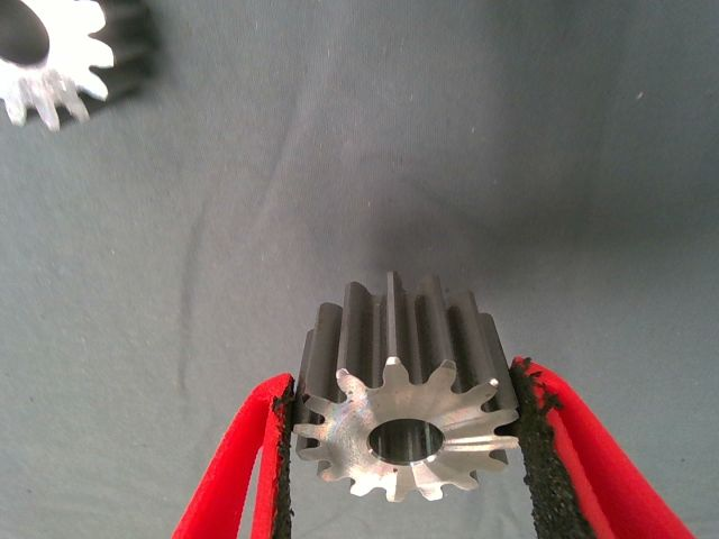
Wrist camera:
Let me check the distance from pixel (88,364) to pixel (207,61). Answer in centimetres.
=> Just about 13.0 cm.
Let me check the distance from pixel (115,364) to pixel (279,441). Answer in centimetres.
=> Just about 13.2 cm.
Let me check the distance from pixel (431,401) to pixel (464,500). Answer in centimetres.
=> Just about 18.2 cm.
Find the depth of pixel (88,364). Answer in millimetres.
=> Around 173 mm.
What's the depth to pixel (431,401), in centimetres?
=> I'd say 8.3 cm.
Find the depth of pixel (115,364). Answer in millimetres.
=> I'd say 174 mm.
